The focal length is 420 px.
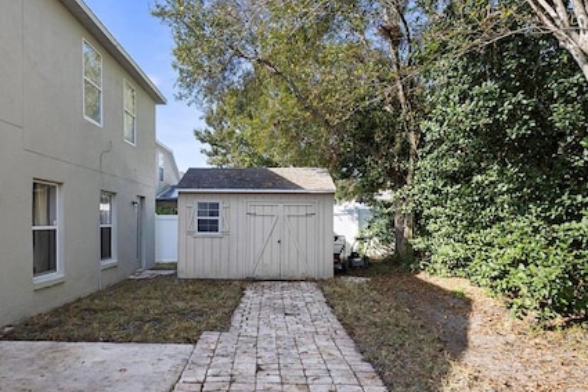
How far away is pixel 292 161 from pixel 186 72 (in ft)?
15.1

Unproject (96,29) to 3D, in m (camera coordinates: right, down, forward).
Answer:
(-3.94, -3.28, 8.30)

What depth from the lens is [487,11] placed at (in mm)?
6305

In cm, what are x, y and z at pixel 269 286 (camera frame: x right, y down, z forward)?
(-59, 211, 971)

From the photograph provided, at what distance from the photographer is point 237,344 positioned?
16.5 ft

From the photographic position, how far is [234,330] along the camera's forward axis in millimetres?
5684

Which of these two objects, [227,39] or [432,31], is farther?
[227,39]

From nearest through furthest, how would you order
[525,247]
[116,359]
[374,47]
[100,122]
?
[116,359], [525,247], [100,122], [374,47]

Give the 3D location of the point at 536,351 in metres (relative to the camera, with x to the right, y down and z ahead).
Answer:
(2.83, 1.83, 5.08)

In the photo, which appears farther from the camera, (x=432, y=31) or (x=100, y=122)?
(x=100, y=122)

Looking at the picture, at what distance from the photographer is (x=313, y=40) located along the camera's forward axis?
10.9 m

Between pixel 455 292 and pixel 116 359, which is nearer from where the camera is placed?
pixel 116 359

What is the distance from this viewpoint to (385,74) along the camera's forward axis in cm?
1058

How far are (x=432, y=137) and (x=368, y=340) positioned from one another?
5.58 metres

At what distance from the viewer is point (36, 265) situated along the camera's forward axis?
644 cm

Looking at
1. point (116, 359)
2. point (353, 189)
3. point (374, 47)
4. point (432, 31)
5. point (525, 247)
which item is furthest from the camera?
point (353, 189)

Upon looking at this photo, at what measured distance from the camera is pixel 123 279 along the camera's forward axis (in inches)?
395

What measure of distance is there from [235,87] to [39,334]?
904cm

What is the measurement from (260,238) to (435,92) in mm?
5161

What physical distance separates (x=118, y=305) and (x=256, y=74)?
7.90m

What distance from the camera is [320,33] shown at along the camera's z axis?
10734 mm

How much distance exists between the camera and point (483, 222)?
870 cm

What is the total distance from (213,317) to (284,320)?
1.09 metres
